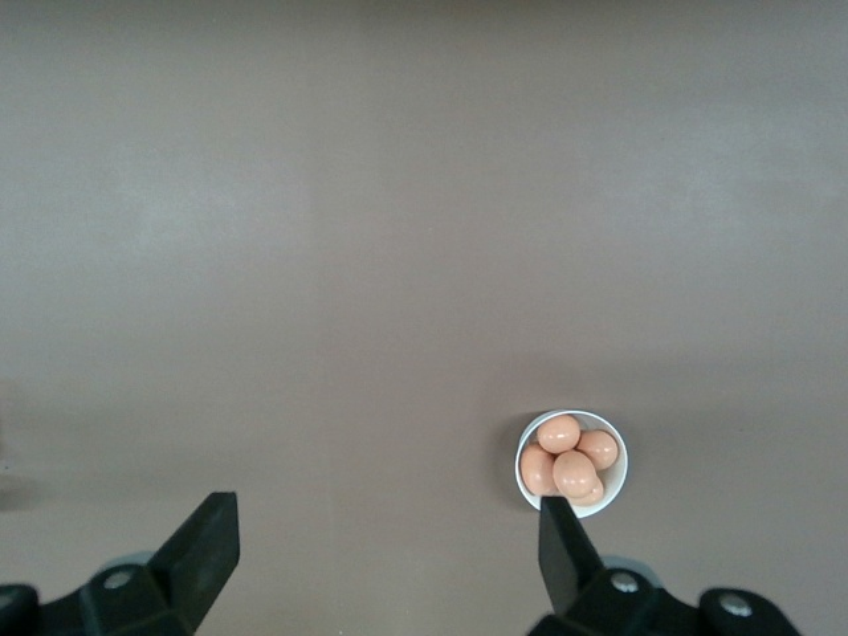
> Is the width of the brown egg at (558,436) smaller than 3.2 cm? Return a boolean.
False
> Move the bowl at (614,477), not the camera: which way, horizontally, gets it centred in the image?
Left.
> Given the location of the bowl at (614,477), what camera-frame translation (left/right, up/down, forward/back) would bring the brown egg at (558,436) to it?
Right by 6.3 cm, then down by 4.7 cm, then forward by 1.2 cm.
